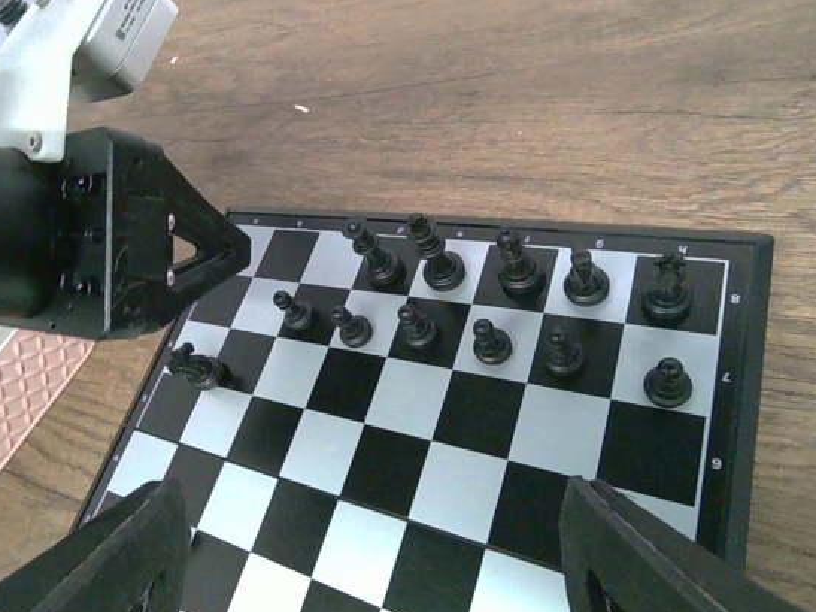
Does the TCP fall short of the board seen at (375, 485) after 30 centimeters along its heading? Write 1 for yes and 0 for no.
0
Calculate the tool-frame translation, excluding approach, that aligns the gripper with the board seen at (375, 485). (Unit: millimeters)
To line the gripper up with the board seen at (375, 485) in its own frame, it should move 1 millimeter to the right and 95 millimeters down.
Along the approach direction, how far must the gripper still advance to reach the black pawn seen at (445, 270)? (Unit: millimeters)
I'd say 172 millimeters.
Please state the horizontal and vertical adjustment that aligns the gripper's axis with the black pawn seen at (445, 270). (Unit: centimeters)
Move the gripper 3.2 centimeters to the right and 2.4 centimeters down.
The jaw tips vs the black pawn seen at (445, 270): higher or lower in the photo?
In the photo, the jaw tips appear lower than the black pawn seen at (445, 270).
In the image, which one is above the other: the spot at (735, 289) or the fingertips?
In the image, the spot at (735, 289) is above the fingertips.
